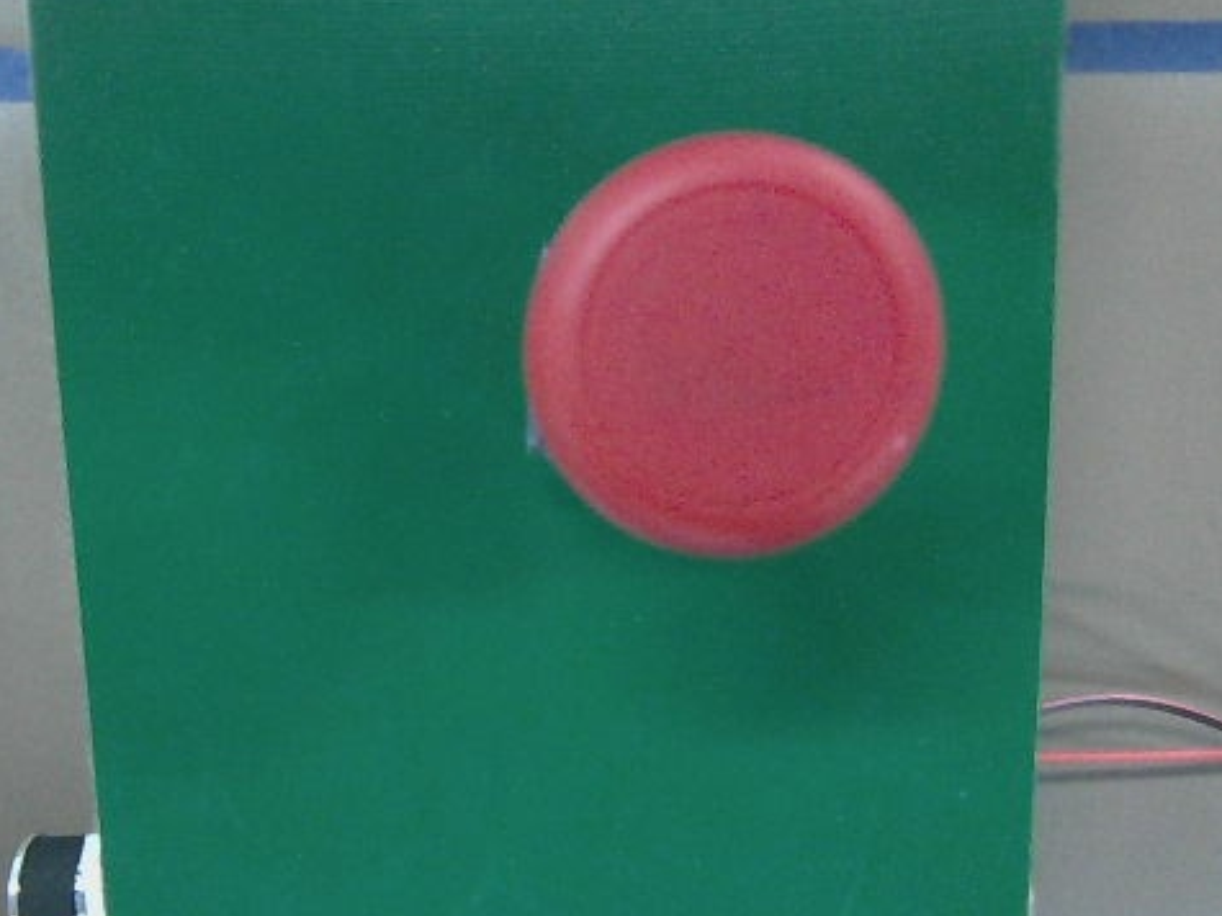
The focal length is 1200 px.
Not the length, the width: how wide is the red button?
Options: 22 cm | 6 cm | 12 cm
6 cm

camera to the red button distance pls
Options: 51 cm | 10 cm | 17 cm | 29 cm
17 cm

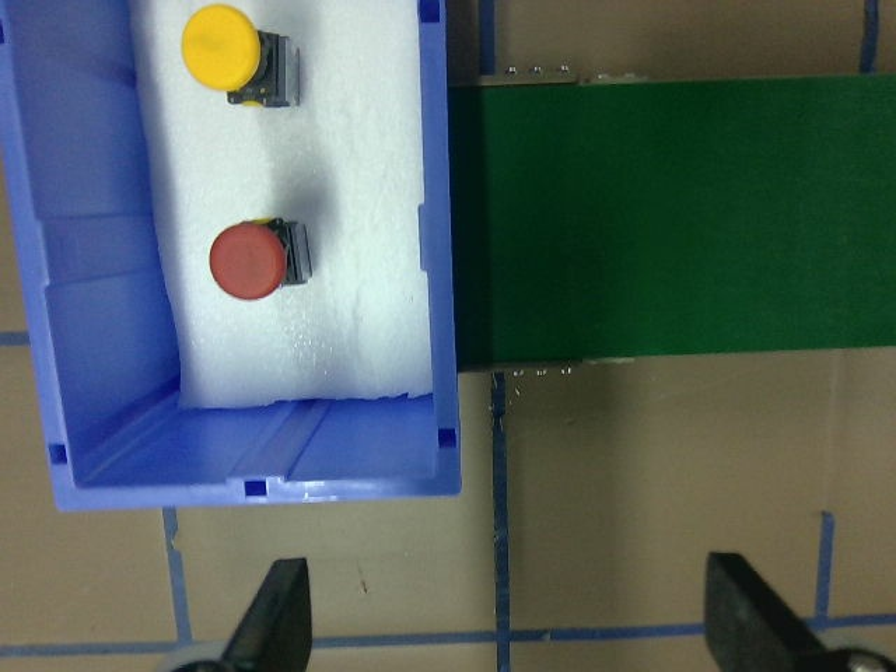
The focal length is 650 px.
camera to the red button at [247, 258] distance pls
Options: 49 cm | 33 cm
33 cm

